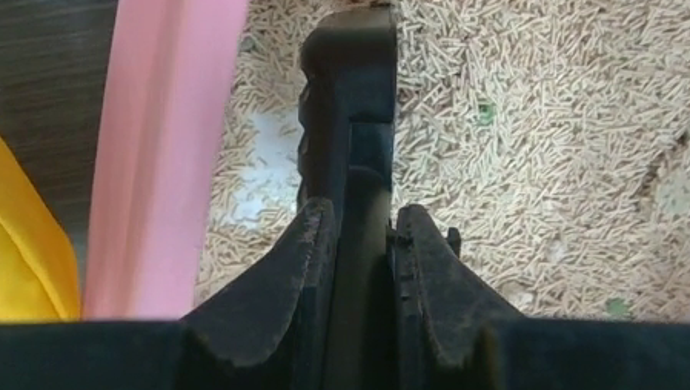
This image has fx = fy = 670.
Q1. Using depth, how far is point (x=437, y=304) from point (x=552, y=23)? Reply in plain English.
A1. 22.8 centimeters

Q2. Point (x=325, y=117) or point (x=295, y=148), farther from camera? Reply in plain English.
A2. That would be point (x=295, y=148).

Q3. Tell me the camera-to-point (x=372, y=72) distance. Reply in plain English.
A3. About 17.6 centimeters from the camera.

